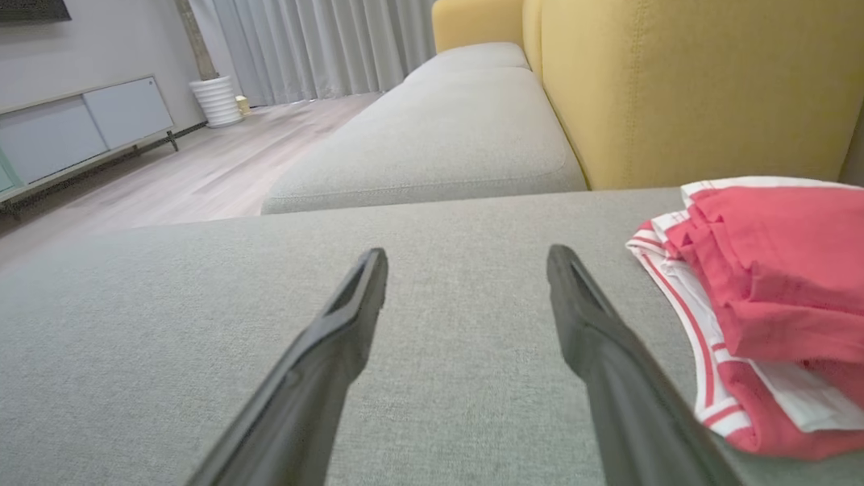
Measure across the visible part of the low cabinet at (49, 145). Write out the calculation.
True span ≈ 36.3 cm
Endpoints: (35, 103), (60, 177)
Span in the image = √((60 − 35)² + (177 − 103)²) = 78 px
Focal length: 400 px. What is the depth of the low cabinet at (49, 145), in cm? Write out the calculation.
Distance = focal length × true span / span in the image = 400 × 36.3 / 78 = 186.2 cm
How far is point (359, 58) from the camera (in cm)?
370.0
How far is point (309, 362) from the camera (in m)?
0.071
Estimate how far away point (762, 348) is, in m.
0.167
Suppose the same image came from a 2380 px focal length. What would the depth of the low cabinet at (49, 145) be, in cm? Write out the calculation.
Distance = focal length × true span / span in the image = 2380 × 36.3 / 78 = 1107.6 cm
